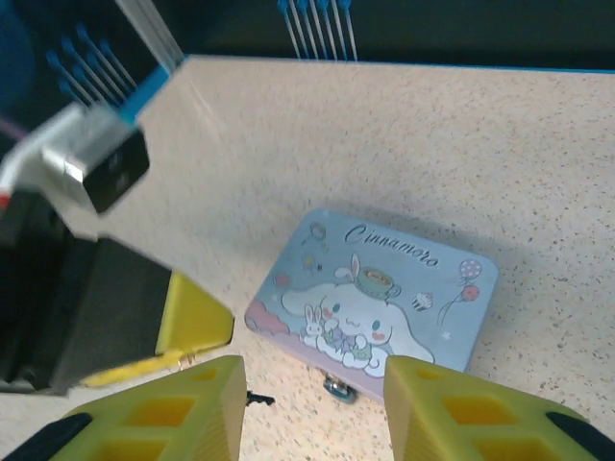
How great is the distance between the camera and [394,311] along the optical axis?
284 mm

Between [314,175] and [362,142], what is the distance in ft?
0.255

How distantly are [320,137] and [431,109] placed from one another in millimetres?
152

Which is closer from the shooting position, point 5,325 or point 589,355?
point 5,325

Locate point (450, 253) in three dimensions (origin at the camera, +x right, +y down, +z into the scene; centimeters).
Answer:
(11.1, 1.5, 29.6)

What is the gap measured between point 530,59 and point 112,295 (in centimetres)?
56.4

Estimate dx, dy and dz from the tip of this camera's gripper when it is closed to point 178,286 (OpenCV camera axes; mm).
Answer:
(-56, -13, 65)

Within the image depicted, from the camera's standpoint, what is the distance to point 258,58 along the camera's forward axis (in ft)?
2.315

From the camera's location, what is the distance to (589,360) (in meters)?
0.294

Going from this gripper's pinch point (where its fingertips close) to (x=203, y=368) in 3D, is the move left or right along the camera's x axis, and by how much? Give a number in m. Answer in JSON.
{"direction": "left", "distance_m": 0.025}

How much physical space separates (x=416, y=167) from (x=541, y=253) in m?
0.165

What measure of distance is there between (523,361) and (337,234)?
0.186m

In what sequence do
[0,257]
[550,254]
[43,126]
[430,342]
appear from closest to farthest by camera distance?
[0,257] → [430,342] → [550,254] → [43,126]

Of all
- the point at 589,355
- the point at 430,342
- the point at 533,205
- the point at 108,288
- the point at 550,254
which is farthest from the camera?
the point at 533,205

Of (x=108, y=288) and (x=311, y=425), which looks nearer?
(x=108, y=288)

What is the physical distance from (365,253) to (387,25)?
396 millimetres

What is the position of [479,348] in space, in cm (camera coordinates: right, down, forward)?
(14.7, 9.8, 32.3)

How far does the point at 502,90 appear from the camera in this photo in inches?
18.65

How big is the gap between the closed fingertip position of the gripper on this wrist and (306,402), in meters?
0.274

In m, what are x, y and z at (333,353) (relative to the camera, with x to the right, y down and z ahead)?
(0.019, 0.089, 0.281)

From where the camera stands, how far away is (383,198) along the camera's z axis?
43.7cm

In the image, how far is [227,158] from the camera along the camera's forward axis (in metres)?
0.559

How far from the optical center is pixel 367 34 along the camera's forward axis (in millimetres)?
569

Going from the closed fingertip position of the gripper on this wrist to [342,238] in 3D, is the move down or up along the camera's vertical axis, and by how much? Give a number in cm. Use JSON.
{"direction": "up", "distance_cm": 3.1}

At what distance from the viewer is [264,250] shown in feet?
1.466

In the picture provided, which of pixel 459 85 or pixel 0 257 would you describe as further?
pixel 459 85

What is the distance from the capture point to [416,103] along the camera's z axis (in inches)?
19.94
